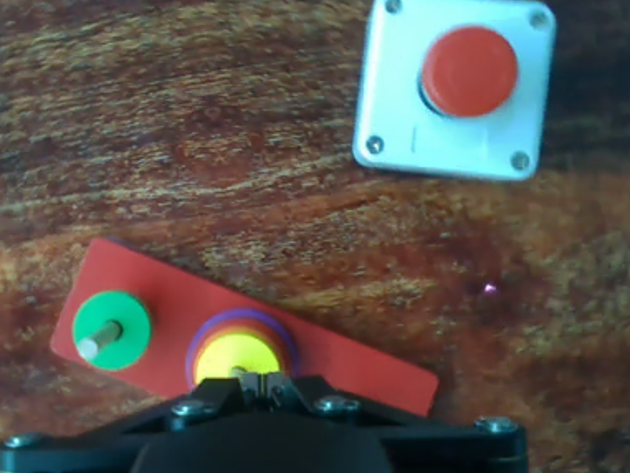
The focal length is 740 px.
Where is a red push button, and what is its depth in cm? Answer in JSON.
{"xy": [453, 85], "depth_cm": 26.7}
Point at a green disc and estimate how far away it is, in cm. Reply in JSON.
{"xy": [109, 331], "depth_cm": 31.2}
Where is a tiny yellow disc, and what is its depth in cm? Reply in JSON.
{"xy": [224, 356], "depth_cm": 32.2}
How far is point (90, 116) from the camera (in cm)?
36.8
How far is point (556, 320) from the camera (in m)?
0.36
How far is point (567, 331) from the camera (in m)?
0.36
